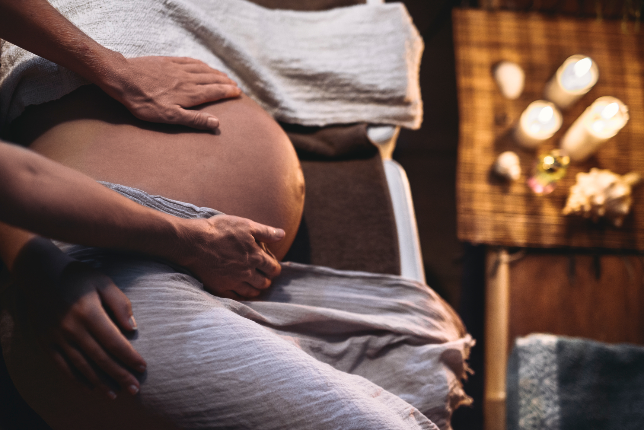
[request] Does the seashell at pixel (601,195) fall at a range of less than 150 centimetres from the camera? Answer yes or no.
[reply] yes
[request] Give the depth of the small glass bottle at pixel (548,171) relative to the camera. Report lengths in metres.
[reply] 0.730
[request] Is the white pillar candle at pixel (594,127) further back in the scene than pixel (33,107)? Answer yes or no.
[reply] yes
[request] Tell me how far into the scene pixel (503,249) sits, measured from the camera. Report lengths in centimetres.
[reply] 74.4
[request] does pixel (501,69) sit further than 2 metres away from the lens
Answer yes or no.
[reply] no
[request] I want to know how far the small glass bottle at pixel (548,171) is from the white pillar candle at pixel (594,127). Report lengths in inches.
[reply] 4.1
